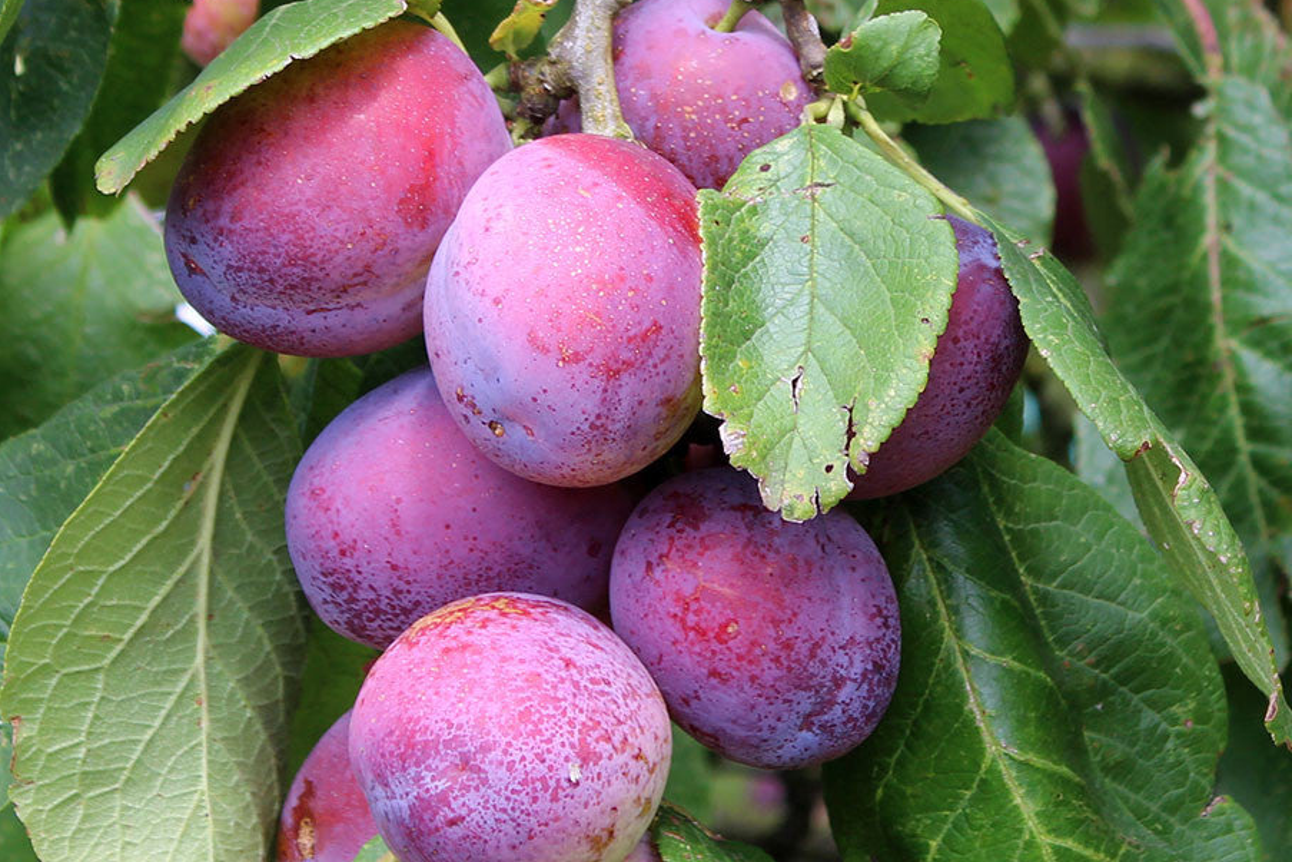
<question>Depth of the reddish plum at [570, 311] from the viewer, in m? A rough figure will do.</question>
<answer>0.30 m.</answer>
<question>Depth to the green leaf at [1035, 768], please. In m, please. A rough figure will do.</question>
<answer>0.34 m.</answer>
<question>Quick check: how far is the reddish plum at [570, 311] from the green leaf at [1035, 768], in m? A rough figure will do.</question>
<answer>0.10 m.</answer>
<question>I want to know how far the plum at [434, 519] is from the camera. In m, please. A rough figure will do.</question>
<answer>0.33 m.</answer>
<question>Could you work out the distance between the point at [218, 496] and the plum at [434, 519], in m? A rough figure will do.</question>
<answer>0.05 m.</answer>
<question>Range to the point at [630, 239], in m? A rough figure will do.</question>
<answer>0.30 m.</answer>
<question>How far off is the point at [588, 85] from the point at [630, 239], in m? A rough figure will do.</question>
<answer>0.04 m.</answer>
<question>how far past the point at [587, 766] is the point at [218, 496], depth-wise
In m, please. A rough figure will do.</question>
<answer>0.07 m.</answer>
